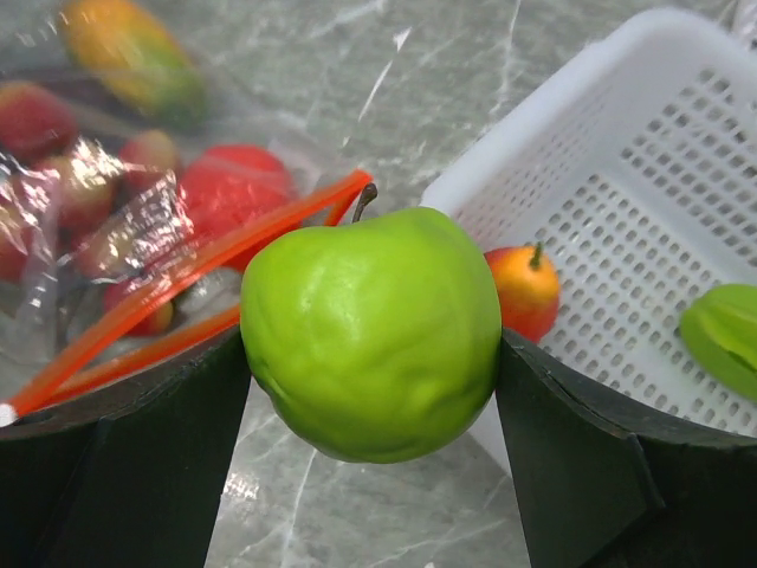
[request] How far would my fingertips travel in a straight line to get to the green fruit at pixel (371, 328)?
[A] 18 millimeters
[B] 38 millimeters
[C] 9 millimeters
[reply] [B]
